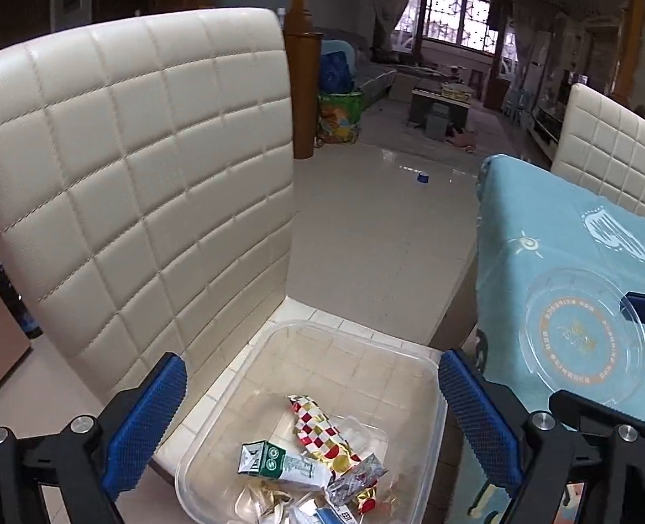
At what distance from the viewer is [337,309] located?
126.7 centimetres

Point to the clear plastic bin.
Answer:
(417,508)

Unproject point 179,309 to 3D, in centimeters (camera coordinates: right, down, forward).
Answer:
(-16.4, 5.5, 36.4)

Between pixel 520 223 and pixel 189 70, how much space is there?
0.409 metres

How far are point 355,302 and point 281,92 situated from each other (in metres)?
0.999

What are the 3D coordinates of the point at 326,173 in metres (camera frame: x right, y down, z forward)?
(0.030, -0.562, 2.117)

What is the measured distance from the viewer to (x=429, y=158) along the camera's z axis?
99.93 inches

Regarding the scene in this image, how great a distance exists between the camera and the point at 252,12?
32.2 cm

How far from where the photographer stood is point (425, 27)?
449.2 centimetres

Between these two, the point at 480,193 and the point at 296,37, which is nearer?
the point at 480,193

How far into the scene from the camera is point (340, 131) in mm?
2466

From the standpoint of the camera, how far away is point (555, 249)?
326mm

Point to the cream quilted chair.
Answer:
[129, 192]

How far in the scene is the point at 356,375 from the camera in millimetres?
429

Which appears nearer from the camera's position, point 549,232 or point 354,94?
point 549,232

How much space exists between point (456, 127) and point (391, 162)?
113.9 cm

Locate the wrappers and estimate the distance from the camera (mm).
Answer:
(318, 469), 354 mm

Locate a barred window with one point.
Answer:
[455, 19]

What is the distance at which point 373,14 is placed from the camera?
454.7 centimetres

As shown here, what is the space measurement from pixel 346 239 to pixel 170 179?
4.347 feet

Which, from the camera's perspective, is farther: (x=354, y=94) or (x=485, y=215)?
(x=354, y=94)
